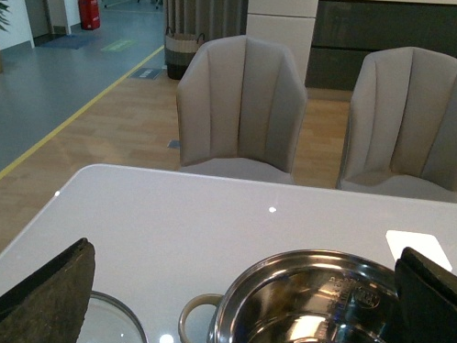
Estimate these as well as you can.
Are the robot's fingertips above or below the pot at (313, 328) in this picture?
Above.

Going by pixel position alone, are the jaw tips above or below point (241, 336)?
Above.

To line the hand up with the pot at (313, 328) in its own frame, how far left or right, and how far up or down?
111 millimetres right, 294 millimetres down.

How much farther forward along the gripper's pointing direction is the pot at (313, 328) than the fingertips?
202 millimetres.

